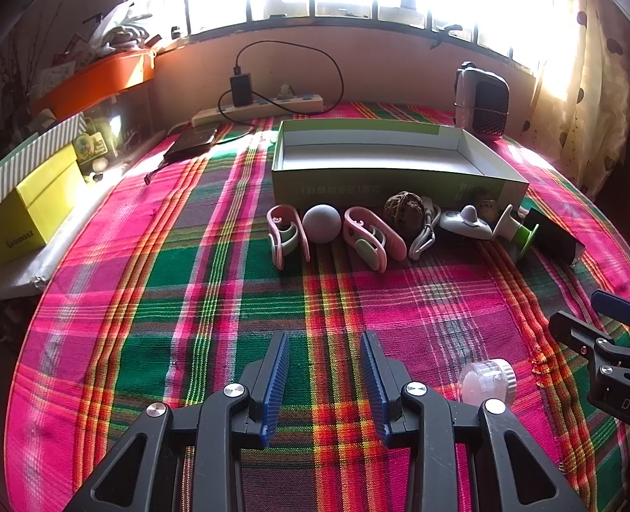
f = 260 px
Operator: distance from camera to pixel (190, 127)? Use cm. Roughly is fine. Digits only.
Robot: 46
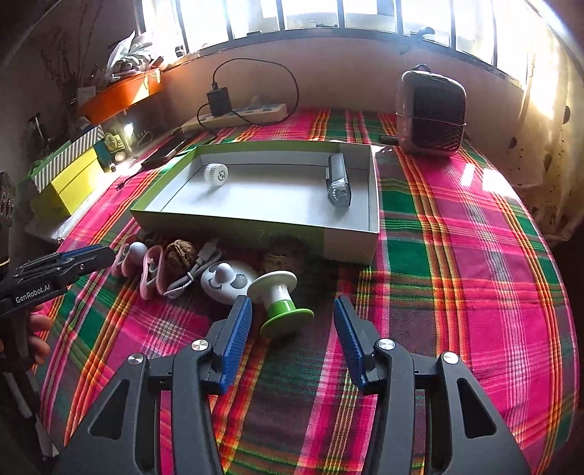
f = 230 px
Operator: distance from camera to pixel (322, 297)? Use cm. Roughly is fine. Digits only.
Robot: 15
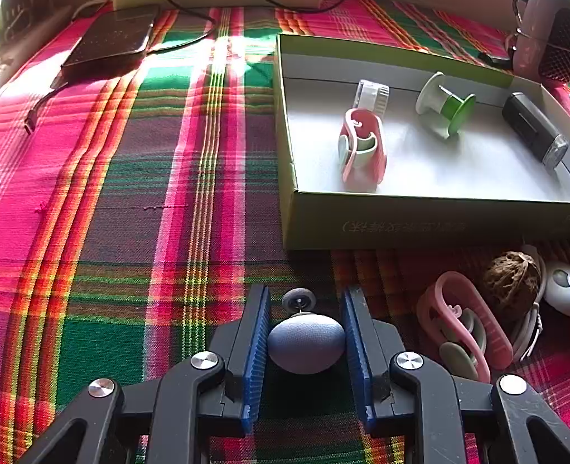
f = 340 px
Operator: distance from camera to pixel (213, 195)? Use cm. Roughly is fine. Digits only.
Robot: 16
